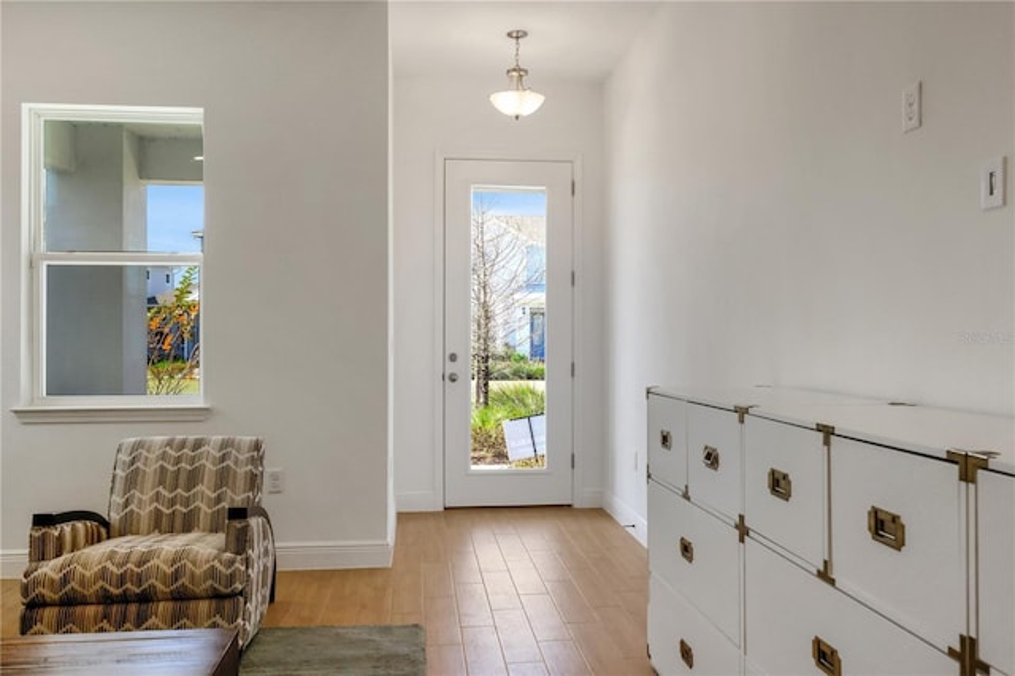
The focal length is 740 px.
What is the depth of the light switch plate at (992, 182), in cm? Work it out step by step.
Endpoints: (993, 158), (993, 208)
Actual size ≈ 11.5 cm
Size in the image = 208 − 158 = 50 px
Distance from the camera = focal length × actual size ÷ size in the image = 740 × 11.5 ÷ 50 = 170.2 cm
